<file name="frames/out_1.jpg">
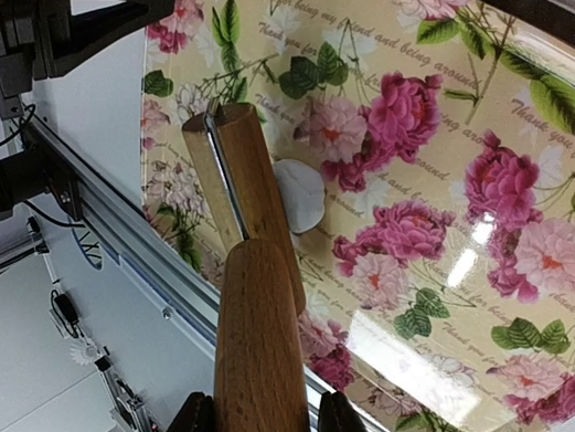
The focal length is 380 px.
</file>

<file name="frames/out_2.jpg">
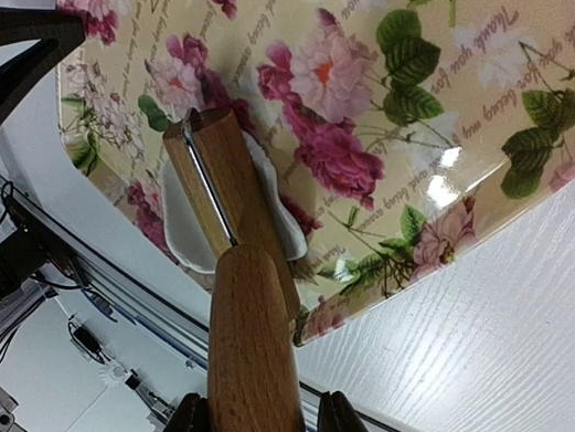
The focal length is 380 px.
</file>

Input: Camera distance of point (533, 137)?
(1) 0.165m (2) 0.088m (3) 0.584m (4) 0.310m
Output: (2) 0.088m
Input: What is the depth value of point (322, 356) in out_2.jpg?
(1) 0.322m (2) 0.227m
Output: (2) 0.227m
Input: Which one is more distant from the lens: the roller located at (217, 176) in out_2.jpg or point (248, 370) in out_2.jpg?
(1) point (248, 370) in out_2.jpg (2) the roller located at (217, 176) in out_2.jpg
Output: (2) the roller located at (217, 176) in out_2.jpg
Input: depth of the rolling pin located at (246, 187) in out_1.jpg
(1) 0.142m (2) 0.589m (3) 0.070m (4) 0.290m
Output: (1) 0.142m
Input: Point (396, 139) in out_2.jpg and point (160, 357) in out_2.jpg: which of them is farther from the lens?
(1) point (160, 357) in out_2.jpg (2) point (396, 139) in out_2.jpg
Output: (1) point (160, 357) in out_2.jpg
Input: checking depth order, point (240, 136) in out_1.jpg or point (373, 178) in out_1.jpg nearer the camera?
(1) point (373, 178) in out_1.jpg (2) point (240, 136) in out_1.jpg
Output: (2) point (240, 136) in out_1.jpg
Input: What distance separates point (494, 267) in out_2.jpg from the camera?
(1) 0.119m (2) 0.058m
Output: (1) 0.119m
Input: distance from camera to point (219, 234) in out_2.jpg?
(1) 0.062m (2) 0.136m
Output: (2) 0.136m
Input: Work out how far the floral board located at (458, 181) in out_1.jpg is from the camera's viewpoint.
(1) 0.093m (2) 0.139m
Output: (2) 0.139m
